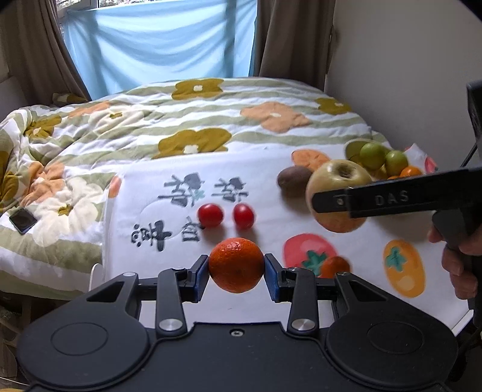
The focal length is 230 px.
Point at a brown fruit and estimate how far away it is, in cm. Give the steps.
Pixel: (293, 178)
Opposite edges: (286, 196), (298, 165)
Span in the image = √((298 - 286)² + (196 - 165)²) = 33 px
Actual span ≈ 5.0 cm
Distance = focal length × actual span / span in the image = 230 × 5.0 / 33 = 34.8 cm
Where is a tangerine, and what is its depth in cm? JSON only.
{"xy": [236, 260], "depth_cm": 12.9}
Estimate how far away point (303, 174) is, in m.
0.323
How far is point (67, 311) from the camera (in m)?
0.056
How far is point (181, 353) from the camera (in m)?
0.050
